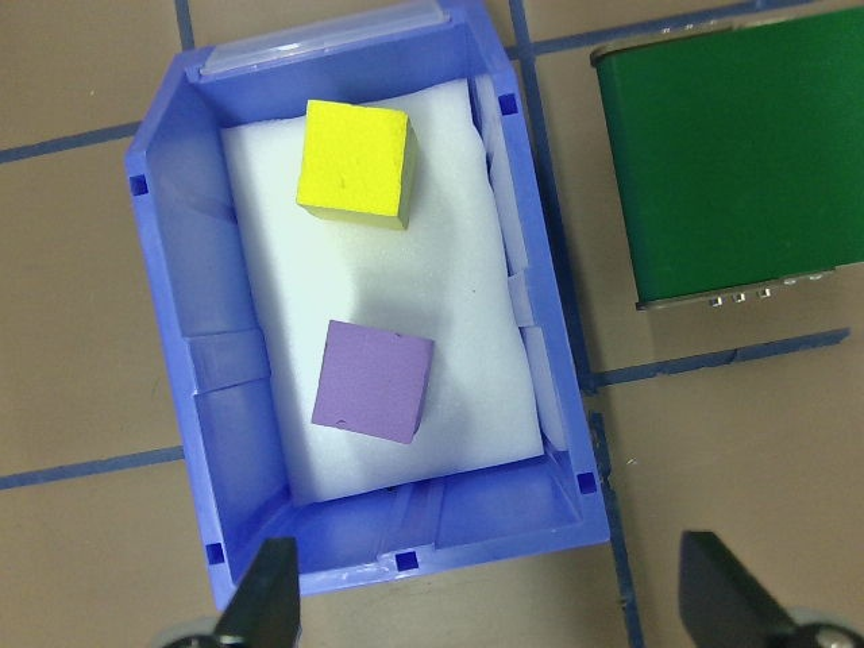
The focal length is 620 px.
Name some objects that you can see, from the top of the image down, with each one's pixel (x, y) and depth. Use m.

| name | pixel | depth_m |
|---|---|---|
| yellow cube | [358, 162] | 0.355 |
| white foam sheet | [442, 278] | 0.413 |
| blue plastic bin | [215, 351] | 0.351 |
| purple cube | [373, 381] | 0.355 |

